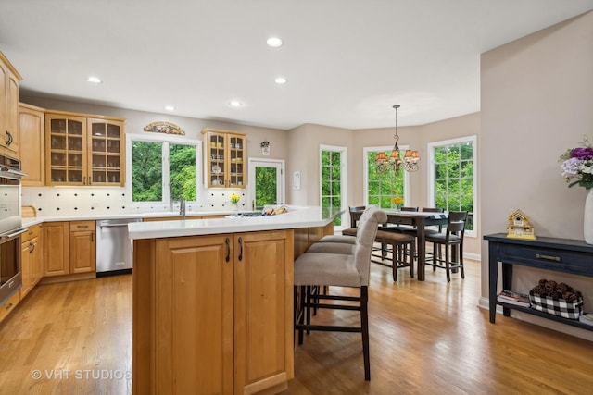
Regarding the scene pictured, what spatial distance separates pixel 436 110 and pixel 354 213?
2.22 metres

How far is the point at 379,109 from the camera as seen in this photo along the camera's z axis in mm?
4910

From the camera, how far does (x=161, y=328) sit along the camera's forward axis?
1.33 m

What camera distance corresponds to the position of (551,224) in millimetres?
2539

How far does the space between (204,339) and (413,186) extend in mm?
5515

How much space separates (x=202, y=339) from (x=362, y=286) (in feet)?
3.18

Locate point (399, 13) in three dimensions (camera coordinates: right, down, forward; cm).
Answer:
(82, -146, 233)

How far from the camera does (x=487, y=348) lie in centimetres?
218

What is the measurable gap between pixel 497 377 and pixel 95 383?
8.14 ft

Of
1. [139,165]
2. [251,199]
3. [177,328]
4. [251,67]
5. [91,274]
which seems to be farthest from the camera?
[251,199]

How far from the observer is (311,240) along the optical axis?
268 centimetres

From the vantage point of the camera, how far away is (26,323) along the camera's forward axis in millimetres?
2660

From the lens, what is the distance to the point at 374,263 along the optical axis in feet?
15.4

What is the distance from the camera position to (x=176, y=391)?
136 cm

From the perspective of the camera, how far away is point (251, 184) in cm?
598

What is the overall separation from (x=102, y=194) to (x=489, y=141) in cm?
529

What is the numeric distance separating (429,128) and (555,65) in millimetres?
3349

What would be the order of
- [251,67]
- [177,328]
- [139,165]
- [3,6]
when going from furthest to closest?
[139,165] > [251,67] > [3,6] > [177,328]

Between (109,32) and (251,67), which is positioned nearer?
(109,32)

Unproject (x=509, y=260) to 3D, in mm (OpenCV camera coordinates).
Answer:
(1846, 547, 2549)

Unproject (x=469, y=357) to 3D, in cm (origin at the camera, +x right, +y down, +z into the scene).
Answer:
(121, 112, 205)

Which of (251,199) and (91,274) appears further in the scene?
(251,199)
